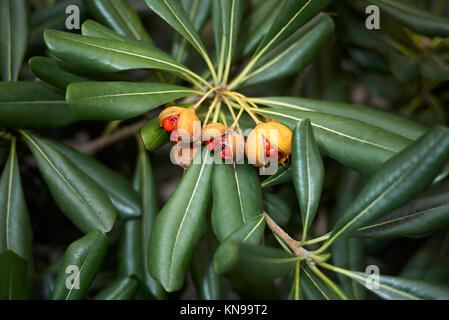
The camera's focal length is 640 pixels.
Prompt: If I'm looking through this camera, how far away is the fruit cluster in inches? No need to be exact.
Response: 7

Prompt: How far from the branch seen at (284, 236) is the yellow fruit seen at (268, 143) in inches? No need to be exact.
Response: 1

Prompt: What distance separates the branch seen at (284, 236) from the camera in inches? No need to be exact.
Response: 7

Prompt: From the camera, how far is the twig seen at (111, 138) in inches? No need to be exact.
Response: 10

Prompt: Does the glossy green leaf seen at (348, 113) fall at a range of less than 3.5 inches from the camera?
Response: No

Prompt: Please estimate how far the spot at pixel (80, 204) lies from the glossy green leaf seen at (348, 113). (in inches) No need to be exact.
Response: 3

Prompt: Is the spot at pixel (161, 29) further away from the camera than the spot at pixel (80, 204)?
Response: Yes

